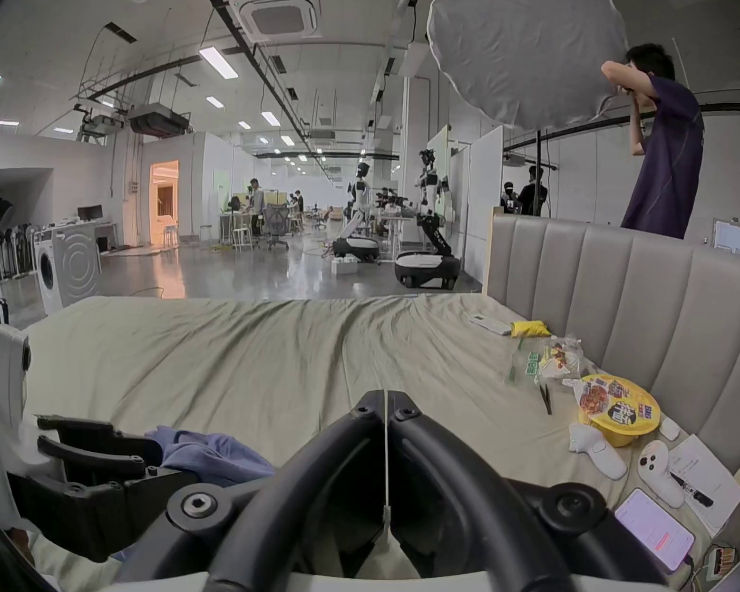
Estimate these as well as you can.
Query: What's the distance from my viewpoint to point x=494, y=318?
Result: roughly 85 centimeters
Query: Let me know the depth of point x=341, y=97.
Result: roughly 638 centimeters
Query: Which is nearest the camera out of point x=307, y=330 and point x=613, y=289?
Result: point x=613, y=289
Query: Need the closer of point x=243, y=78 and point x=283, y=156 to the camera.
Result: point x=243, y=78
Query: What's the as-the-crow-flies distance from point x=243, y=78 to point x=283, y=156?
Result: roughly 248 centimeters
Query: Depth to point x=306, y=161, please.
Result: roughly 668 centimeters
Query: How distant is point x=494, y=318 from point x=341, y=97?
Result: roughly 809 centimeters
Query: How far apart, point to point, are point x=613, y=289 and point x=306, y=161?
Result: roughly 759 centimeters
